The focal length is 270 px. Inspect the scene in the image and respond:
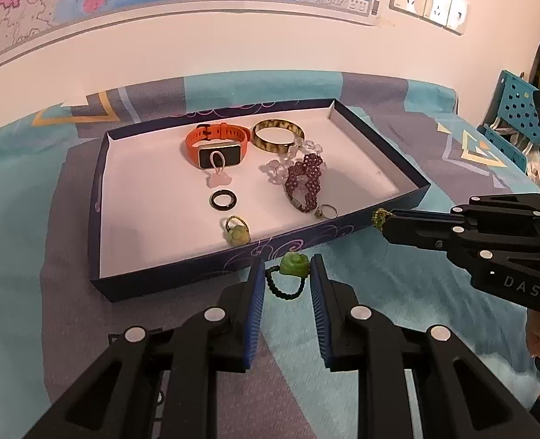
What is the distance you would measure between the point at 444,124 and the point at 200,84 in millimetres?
437

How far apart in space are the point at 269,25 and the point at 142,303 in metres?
0.367

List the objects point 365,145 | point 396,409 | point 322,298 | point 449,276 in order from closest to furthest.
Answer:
1. point 396,409
2. point 322,298
3. point 449,276
4. point 365,145

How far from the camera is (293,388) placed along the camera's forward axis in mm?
137

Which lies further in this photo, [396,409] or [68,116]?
[68,116]

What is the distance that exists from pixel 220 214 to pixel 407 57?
0.477 m

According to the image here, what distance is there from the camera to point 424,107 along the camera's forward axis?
47.3 cm

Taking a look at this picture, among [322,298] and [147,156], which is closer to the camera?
[322,298]

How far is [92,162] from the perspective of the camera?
247 mm

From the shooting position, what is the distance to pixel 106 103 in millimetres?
281

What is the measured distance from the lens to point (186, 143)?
248 mm

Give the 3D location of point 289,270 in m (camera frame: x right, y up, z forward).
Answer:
(0.009, -0.025, 0.127)

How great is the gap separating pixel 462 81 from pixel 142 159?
74.6cm

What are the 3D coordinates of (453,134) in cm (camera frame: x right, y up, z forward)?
(33.6, 15.0, 38.0)

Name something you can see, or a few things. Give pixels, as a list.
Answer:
- mottled bangle [278, 134]
- silver ring [328, 211]
- green rose ring [294, 264]
- purple bead bracelet [305, 181]
- orange watch [217, 138]
- black ring [223, 201]

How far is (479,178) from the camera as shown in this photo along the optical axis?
0.296 meters

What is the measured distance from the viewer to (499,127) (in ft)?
1.995

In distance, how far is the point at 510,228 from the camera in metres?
0.117
